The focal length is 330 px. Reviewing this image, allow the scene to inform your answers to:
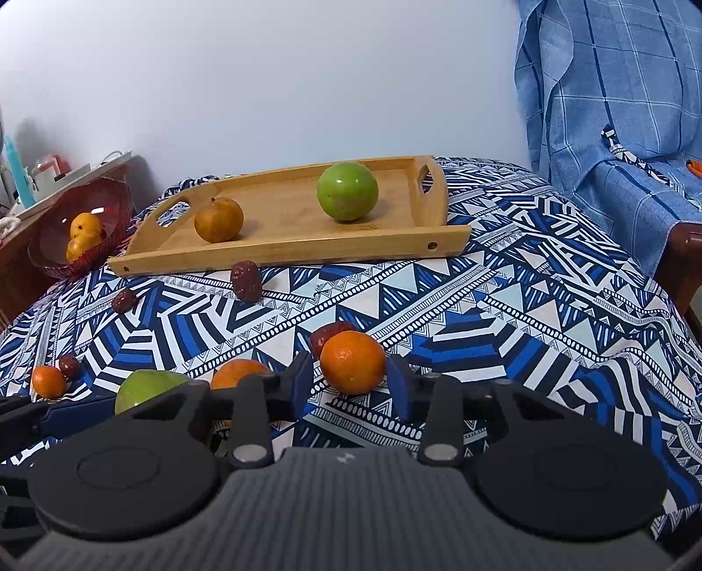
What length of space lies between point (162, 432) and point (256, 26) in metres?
0.74

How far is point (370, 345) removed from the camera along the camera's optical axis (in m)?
0.15

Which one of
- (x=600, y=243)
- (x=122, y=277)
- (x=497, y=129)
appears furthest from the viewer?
(x=497, y=129)

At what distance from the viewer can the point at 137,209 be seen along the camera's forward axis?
31.04 inches

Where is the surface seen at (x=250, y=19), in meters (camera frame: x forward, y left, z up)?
(0.500, 0.205, 0.550)

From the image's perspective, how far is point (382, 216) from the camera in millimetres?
329

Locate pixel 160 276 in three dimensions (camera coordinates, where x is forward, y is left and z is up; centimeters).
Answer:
(31.3, 20.2, 0.6)

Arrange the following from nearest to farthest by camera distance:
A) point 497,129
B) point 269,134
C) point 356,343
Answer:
point 356,343 < point 497,129 < point 269,134

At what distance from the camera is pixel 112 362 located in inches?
8.66

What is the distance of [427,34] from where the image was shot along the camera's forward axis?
1.640 feet

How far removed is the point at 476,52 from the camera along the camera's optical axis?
1.658 ft

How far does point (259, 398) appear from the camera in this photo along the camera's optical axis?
8.1 cm

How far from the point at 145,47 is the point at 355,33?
1.680 feet

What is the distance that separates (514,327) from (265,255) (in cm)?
20.7

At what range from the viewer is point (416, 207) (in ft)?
1.07

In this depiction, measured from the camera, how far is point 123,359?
0.22m

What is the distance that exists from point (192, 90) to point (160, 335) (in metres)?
0.64

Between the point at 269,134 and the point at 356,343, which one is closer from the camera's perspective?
the point at 356,343

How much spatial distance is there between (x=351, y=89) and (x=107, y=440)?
687 millimetres

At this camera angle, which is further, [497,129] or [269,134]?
[269,134]

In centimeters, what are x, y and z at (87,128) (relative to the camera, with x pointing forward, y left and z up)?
(64.0, 75.4, 44.3)

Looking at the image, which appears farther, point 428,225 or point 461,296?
point 428,225

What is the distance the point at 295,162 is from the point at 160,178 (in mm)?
382
